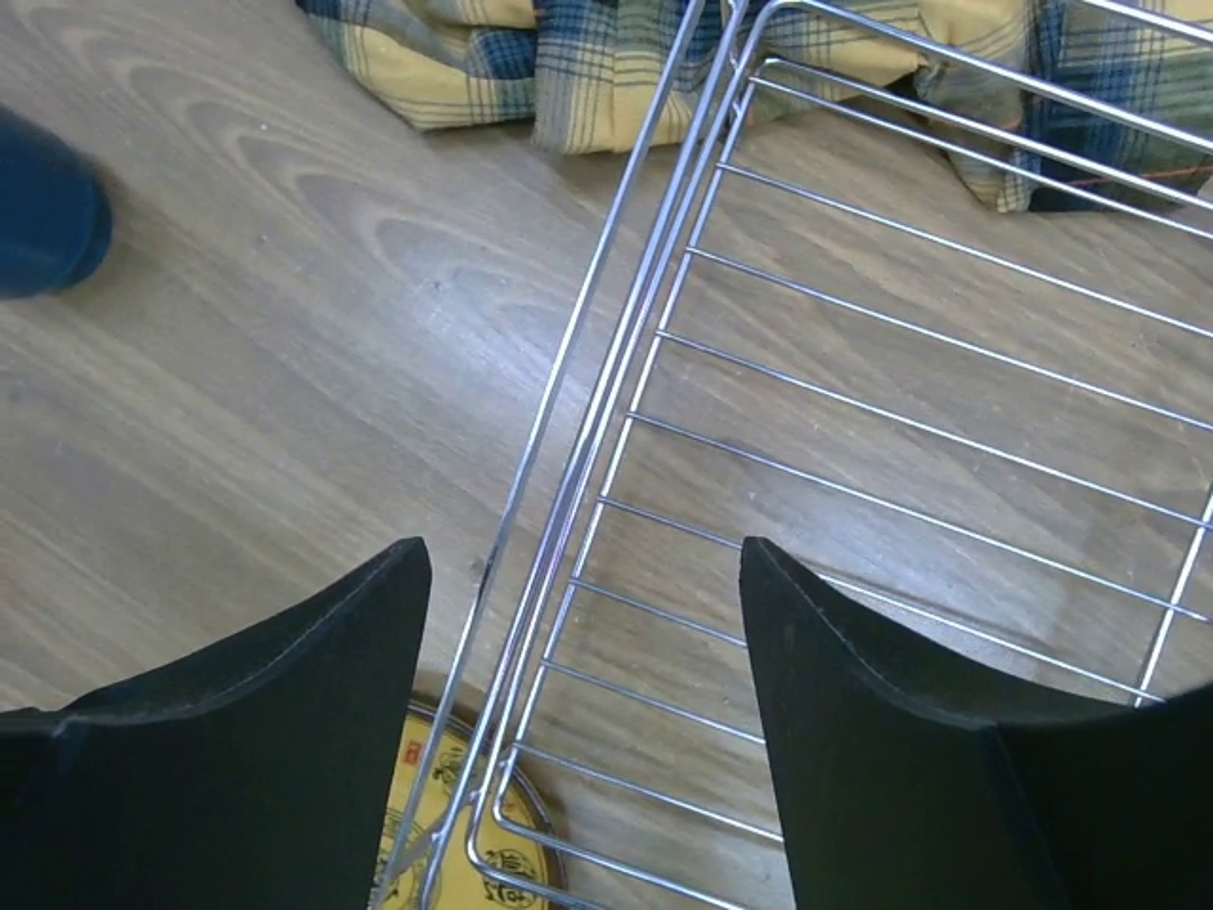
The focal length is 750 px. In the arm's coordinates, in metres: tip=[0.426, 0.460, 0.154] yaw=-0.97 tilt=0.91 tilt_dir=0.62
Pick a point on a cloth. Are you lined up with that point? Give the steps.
Cloth: pixel (571, 65)
Where the gripper would land if lowered vertically: (606, 524)
Offset right in the image ≈ -0.009 m
Offset up in the image ≈ 0.152 m
Image right, in the arm's axes = (cos(yaw), sin(yaw)) = (cos(-0.97), sin(-0.97)) = (0.565, -0.825)
Image up, in the arm's axes = (-sin(yaw), cos(yaw)) = (0.825, 0.565)
Move = offset right × image right + offset up × image up = -0.009 × (0.565, -0.825) + 0.152 × (0.825, 0.565) = (0.120, 0.093) m
Target = tip + move = (0.426, 0.460) + (0.120, 0.093) = (0.546, 0.553) m
Distance to move = √(0.120² + 0.093²) = 0.152 m
Lined up (within 0.02 m)? 0.152 ≥ 0.02, so no
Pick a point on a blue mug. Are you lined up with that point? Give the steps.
Blue mug: pixel (52, 198)
Where the gripper would land if lowered vertically: (606, 524)
Offset right in the image ≈ -0.184 m
Offset up in the image ≈ 0.113 m
Image right, in the arm's axes = (cos(yaw), sin(yaw)) = (cos(-0.97), sin(-0.97)) = (0.565, -0.825)
Image up, in the arm's axes = (-sin(yaw), cos(yaw)) = (0.825, 0.565)
Move = offset right × image right + offset up × image up = -0.184 × (0.565, -0.825) + 0.113 × (0.825, 0.565) = (-0.011, 0.216) m
Target = tip + move = (0.426, 0.460) + (-0.011, 0.216) = (0.415, 0.676) m
Distance to move = √((-0.011)² + 0.216²) = 0.216 m
Lined up (within 0.02 m)? 0.216 ≥ 0.02, so no
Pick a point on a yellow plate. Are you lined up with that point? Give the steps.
Yellow plate: pixel (524, 861)
Where the gripper would land if lowered vertically: (606, 524)
Offset right in the image ≈ -0.032 m
Offset up in the image ≈ -0.125 m
Image right, in the arm's axes = (cos(yaw), sin(yaw)) = (cos(-0.97), sin(-0.97)) = (0.565, -0.825)
Image up, in the arm's axes = (-sin(yaw), cos(yaw)) = (0.825, 0.565)
Move = offset right × image right + offset up × image up = -0.032 × (0.565, -0.825) + (-0.125) × (0.825, 0.565) = (-0.121, -0.044) m
Target = tip + move = (0.426, 0.460) + (-0.121, -0.044) = (0.305, 0.416) m
Distance to move = √((-0.121)² + (-0.044)²) = 0.129 m
Lined up (within 0.02 m)? 0.129 ≥ 0.02, so no
